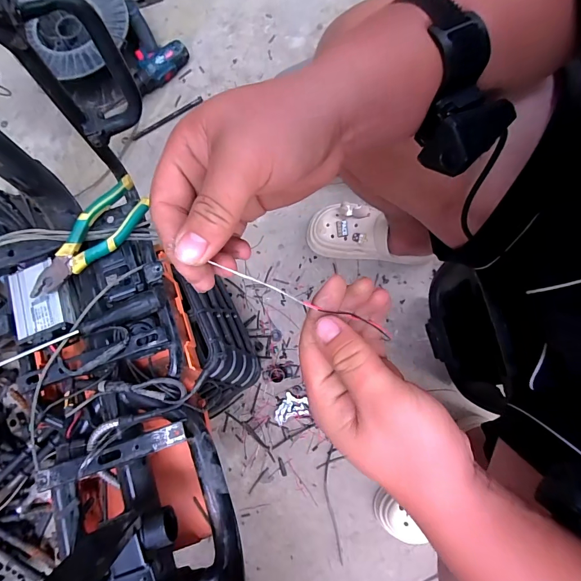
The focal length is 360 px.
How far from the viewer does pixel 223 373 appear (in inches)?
21.83

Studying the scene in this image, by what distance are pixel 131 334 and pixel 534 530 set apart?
1.419ft

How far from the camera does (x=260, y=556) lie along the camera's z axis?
64.9 centimetres

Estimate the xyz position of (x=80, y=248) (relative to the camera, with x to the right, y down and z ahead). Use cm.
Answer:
(-28.2, -5.4, 47.3)

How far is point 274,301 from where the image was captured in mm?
763

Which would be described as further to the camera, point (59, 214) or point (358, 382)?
point (59, 214)

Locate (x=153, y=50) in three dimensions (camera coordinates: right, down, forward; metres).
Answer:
(-0.324, -0.561, 0.851)

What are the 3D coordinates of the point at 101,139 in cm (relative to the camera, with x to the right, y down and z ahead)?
(-22.1, -17.5, 41.6)

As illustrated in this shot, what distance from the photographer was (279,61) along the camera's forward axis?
90.7 centimetres

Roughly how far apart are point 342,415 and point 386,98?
0.607ft

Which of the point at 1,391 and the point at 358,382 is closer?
the point at 358,382

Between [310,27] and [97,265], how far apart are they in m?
0.831

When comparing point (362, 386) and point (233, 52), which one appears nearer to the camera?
point (362, 386)

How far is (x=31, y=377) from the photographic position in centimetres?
45.0

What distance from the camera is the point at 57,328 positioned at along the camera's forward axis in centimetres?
45.0

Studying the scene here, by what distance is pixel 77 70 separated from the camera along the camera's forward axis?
77.2 centimetres

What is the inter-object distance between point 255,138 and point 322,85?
0.175ft

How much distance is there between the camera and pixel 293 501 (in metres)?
0.667

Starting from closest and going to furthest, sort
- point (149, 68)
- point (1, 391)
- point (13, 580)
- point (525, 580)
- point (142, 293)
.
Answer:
point (525, 580) < point (142, 293) < point (13, 580) < point (1, 391) < point (149, 68)

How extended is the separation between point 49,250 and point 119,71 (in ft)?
0.821

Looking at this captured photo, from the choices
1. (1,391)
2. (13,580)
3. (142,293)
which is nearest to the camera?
(142,293)

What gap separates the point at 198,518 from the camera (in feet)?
1.533

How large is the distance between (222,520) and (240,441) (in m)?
0.285
